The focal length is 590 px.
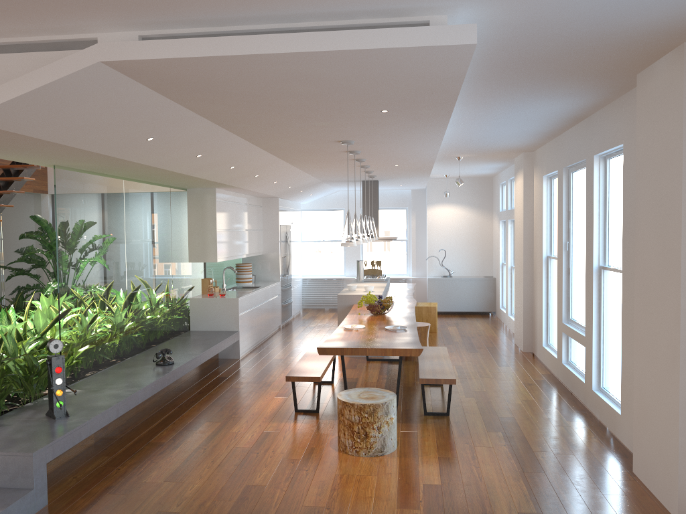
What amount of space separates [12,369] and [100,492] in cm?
160

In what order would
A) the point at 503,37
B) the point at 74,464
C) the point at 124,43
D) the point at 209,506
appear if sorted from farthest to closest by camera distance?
the point at 74,464, the point at 209,506, the point at 503,37, the point at 124,43

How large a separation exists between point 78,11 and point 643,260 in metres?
3.57

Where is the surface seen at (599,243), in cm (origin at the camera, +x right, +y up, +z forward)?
(231, 12, 534)

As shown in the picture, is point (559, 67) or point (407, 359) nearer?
point (559, 67)

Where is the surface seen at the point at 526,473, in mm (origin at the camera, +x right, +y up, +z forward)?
(1261, -1491, 4088)

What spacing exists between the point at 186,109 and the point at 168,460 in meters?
2.55

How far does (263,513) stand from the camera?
3.55 metres

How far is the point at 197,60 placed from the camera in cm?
289

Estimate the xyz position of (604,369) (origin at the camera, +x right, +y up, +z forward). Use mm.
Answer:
(2339, -1009, 5312)

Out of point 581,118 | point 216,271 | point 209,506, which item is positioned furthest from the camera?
point 216,271

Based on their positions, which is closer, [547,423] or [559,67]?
[559,67]

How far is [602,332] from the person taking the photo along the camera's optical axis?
17.5 feet

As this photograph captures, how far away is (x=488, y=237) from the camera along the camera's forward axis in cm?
1191

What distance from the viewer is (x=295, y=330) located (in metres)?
10.1

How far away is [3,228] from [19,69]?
5.65 m

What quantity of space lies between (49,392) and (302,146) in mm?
3125

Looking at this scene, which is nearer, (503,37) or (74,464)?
(503,37)

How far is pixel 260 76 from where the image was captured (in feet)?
10.5

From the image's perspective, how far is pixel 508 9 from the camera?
2.76m

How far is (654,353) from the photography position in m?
3.71

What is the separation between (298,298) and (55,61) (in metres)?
9.28

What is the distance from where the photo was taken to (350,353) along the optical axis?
4.98 m
